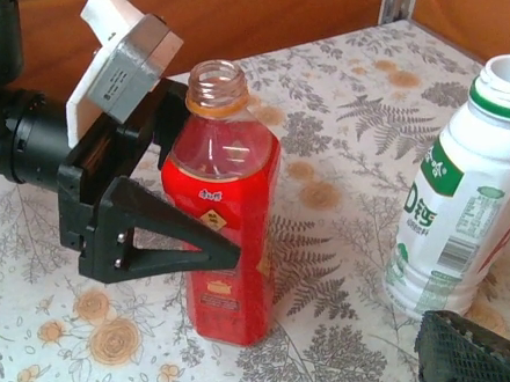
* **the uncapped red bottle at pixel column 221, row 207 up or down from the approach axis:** down
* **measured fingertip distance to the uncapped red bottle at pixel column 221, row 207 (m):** 0.144
